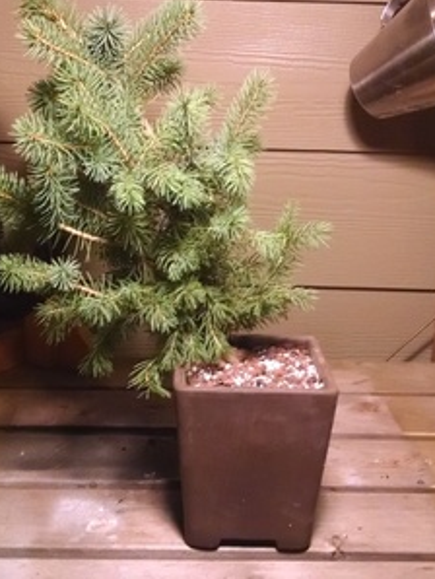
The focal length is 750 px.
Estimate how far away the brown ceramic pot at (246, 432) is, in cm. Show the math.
Opposite edges: (255, 334), (255, 543)
Real size ~ 22.4 cm
Size in pixels = 543 - 334 = 209 px
Depth = focal length * real size / size in pixels = 750 * 22.4 / 209 = 80.4 cm
